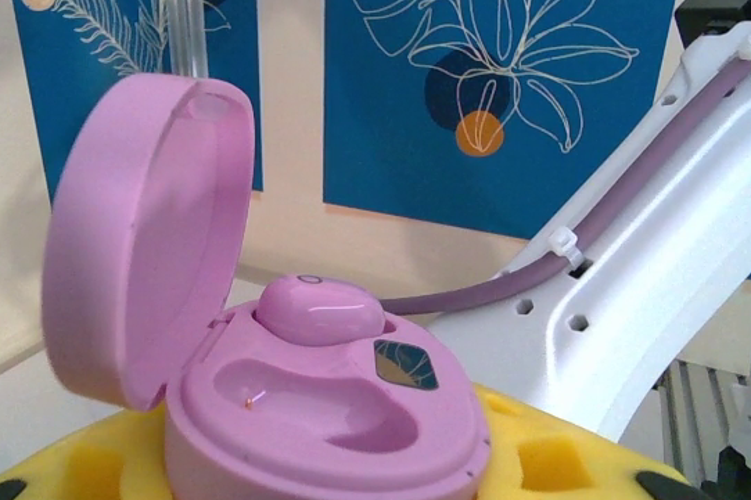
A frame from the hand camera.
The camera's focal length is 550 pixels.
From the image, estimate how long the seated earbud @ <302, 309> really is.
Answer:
2.1 cm.
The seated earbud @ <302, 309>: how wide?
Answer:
1.1 cm.
